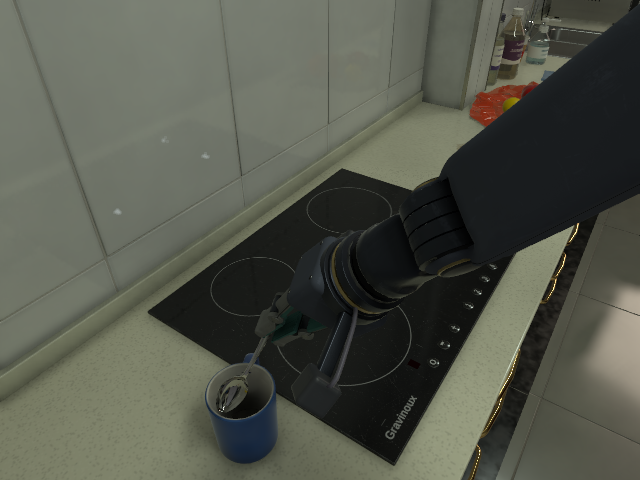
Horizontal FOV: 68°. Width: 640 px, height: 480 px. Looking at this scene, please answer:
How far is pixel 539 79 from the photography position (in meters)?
1.690

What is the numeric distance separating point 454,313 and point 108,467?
1.741 ft

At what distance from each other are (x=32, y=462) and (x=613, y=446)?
1541 mm

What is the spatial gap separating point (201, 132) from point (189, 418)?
449mm

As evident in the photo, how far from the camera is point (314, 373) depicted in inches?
12.34

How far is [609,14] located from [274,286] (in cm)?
242.8

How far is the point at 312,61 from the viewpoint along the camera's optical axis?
3.211 feet

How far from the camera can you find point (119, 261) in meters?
0.738

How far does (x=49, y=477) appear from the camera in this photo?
0.556 meters

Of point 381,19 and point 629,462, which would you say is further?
point 629,462

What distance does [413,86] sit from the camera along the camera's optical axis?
1.450m

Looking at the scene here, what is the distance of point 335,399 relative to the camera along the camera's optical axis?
0.314 m

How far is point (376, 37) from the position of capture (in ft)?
3.815

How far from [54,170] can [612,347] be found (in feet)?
6.130

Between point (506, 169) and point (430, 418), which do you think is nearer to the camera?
point (506, 169)

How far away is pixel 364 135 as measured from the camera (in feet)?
4.124

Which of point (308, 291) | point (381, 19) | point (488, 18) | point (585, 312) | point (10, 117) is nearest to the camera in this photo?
point (308, 291)

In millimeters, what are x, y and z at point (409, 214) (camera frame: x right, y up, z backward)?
(55, 16, -291)

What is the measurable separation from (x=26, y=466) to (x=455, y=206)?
0.597 m

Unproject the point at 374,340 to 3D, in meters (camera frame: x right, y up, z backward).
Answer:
(0.083, -0.152, -0.713)

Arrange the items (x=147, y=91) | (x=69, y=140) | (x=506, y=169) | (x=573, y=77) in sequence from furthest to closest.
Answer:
(x=147, y=91) → (x=69, y=140) → (x=506, y=169) → (x=573, y=77)

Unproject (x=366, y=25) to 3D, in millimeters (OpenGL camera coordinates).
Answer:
(109, 503, -1105)

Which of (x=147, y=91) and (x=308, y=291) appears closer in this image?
(x=308, y=291)
